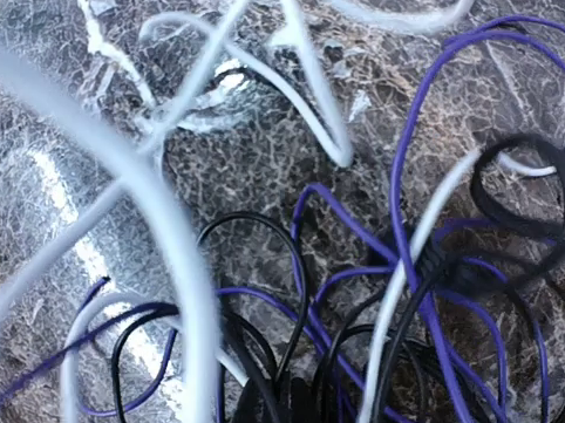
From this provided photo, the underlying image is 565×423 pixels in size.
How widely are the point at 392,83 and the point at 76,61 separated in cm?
10.8

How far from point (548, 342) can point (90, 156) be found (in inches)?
5.84

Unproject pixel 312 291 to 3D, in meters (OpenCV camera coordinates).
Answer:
(0.008, 0.021, 0.103)

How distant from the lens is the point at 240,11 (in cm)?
11.5

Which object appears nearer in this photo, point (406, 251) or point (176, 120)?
point (406, 251)

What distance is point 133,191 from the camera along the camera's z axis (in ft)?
0.379

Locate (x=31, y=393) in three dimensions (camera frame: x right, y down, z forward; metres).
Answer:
(-0.091, 0.068, 0.117)

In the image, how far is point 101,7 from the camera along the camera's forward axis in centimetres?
12.6

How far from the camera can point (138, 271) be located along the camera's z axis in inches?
4.43

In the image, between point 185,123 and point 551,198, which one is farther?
point 185,123

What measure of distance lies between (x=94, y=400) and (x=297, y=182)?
9.5cm

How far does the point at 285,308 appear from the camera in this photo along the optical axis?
0.104 metres

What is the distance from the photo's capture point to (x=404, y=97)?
103 millimetres

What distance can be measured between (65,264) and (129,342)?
0.112 feet

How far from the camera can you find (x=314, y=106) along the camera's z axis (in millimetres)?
108

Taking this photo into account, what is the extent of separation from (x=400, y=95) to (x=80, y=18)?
119 millimetres

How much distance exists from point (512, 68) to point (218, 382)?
0.400ft

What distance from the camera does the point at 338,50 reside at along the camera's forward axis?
0.108m

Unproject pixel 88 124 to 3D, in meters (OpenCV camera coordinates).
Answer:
(-0.065, -0.028, 0.121)

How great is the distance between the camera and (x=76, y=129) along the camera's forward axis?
0.122 meters
